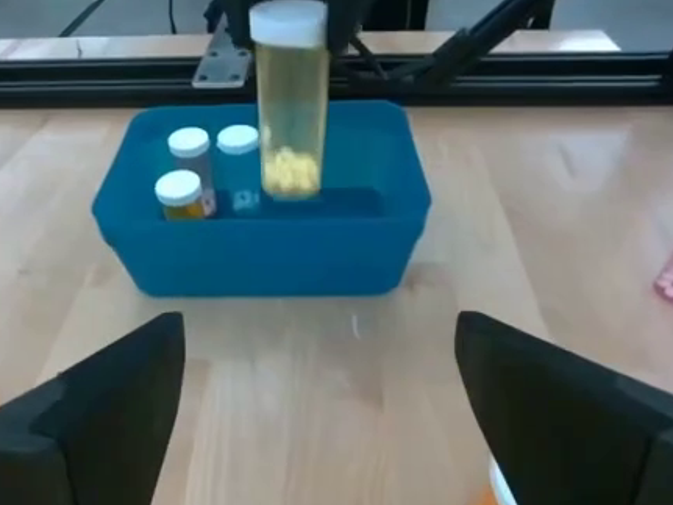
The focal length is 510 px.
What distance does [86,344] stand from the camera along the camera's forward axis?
0.914 ft

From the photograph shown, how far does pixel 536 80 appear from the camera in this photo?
48.2 cm

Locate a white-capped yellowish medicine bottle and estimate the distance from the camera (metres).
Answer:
[292, 103], 0.159 metres

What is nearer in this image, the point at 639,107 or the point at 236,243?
the point at 236,243

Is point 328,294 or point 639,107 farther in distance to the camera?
point 639,107

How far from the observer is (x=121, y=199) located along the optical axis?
0.953 ft

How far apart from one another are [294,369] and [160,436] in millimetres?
187

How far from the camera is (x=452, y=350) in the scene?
286 millimetres

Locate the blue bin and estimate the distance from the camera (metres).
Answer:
[261, 247], 0.275 metres

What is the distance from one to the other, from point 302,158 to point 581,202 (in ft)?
0.915

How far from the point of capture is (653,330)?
0.301 meters

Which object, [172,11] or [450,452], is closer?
[450,452]

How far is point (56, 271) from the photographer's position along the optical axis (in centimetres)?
31.8

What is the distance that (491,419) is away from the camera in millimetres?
97

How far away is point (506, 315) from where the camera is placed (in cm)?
30.5

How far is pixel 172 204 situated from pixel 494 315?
0.646 feet

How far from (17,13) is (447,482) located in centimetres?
380.2

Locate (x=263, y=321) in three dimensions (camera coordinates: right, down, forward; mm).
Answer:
(-44, 40, 296)

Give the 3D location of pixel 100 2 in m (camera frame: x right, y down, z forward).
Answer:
(-1.450, -1.541, 2.937)
